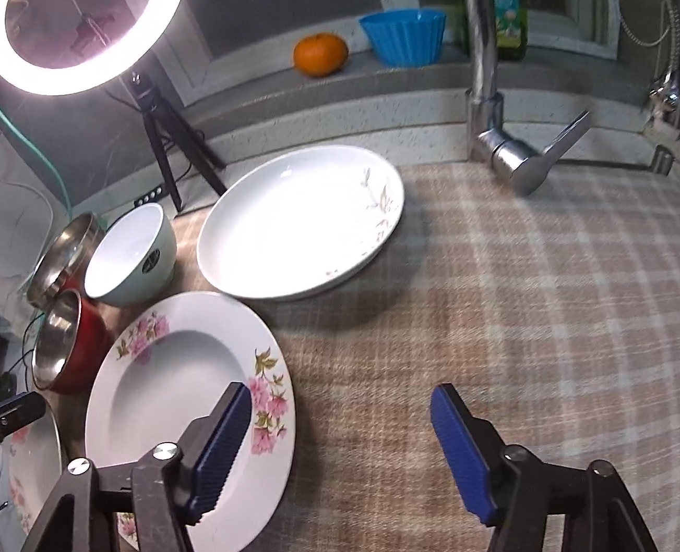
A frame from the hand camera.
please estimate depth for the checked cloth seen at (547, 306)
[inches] 7.4 inches
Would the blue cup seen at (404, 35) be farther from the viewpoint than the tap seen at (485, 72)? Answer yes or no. yes
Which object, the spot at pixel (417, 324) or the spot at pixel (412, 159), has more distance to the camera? the spot at pixel (412, 159)
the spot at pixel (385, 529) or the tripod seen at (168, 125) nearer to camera the spot at pixel (385, 529)
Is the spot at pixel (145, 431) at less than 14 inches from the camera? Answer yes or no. yes
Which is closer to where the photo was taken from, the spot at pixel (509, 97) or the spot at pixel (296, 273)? the spot at pixel (296, 273)
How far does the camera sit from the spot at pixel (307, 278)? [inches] 9.8 inches
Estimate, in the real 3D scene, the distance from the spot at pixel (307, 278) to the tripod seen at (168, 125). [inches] 10.7 inches
